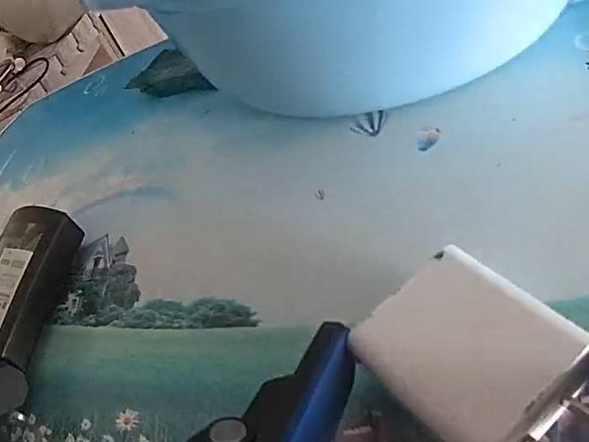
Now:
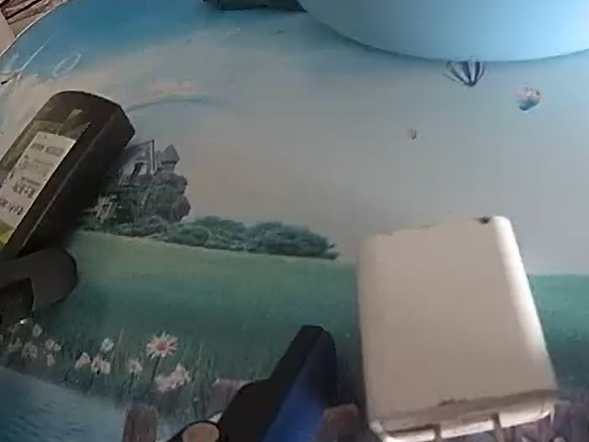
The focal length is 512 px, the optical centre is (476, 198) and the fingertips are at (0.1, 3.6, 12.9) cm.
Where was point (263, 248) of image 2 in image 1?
[199, 323]
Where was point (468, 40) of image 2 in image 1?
[363, 93]
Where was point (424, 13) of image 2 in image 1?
[316, 77]
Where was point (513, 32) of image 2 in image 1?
[402, 76]
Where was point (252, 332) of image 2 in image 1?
[196, 401]
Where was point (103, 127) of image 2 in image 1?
[54, 236]
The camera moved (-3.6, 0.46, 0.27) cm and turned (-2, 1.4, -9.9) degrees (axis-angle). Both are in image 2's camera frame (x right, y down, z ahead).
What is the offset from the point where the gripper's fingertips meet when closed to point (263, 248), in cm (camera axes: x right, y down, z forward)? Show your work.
Same point in image 1: (199, 323)
Lens distortion: too large to triangulate
Depth ≈ 14.2 cm
Right of the camera ≈ -6.3 cm
Down from the camera ≈ 1.5 cm
Offset = (right, down, depth) − fingertips = (-6.3, 1.5, 14.2) − (0.1, 3.6, 12.9) = (-6.4, -2.1, 1.3) cm
Between the fingers? no
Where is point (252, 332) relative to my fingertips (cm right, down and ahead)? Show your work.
Same point in image 1: (196, 401)
Lens distortion: too large to triangulate
Depth ≈ 12.5 cm
Right of the camera ≈ -6.0 cm
Down from the camera ≈ 3.6 cm
Offset = (right, down, depth) − fingertips = (-6.0, 3.6, 12.5) − (0.1, 3.6, 12.9) = (-6.1, 0.0, -0.4) cm
Between the fingers? no
